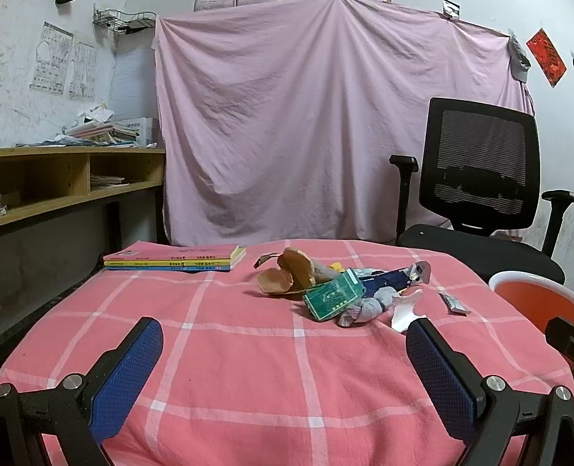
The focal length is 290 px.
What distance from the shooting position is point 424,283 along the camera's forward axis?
0.362m

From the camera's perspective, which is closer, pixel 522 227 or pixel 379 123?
pixel 522 227

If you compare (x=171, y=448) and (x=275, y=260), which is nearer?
(x=171, y=448)

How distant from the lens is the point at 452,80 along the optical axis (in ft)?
3.500

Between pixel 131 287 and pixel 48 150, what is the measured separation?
0.437 metres

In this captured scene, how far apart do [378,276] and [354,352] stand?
121mm

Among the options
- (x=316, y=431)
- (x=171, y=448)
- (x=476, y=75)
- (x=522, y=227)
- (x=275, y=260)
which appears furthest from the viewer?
(x=476, y=75)

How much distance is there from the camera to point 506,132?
0.779 metres

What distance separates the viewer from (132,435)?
5.12 inches

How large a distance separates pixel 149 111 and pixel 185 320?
47.00 inches

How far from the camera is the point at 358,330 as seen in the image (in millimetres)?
259

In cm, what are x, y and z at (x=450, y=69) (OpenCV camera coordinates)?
(78.5, -78.1, 105.5)

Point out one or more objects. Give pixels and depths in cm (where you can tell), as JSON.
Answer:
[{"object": "small green-white packet", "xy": [453, 302], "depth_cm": 27.9}, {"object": "pink checked tablecloth", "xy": [260, 371], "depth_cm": 20.4}, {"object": "wooden shelf desk", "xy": [21, 183]}, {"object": "green box", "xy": [333, 297], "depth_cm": 27.6}, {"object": "pink sheet", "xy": [327, 122], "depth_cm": 112.6}]

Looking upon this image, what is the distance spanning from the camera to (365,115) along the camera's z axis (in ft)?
3.639

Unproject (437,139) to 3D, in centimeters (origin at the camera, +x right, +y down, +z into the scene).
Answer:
(54.1, -33.6, 90.1)

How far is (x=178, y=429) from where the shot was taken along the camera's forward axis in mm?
142

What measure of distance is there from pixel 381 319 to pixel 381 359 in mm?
51

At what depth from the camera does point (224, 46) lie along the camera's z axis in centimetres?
104.6
